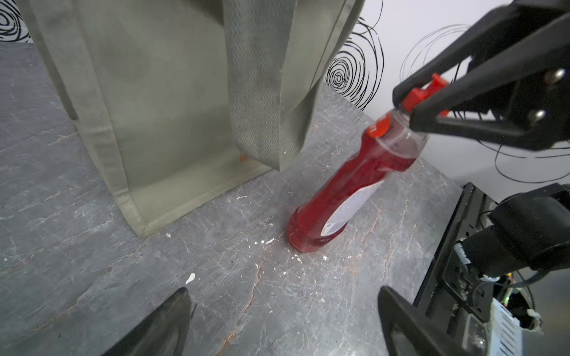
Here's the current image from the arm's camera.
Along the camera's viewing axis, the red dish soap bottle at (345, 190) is seven inches out.
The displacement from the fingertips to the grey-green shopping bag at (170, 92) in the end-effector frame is three inches to the left, three inches up and four inches forward.
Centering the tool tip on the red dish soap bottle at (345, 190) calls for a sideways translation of two inches to the right.
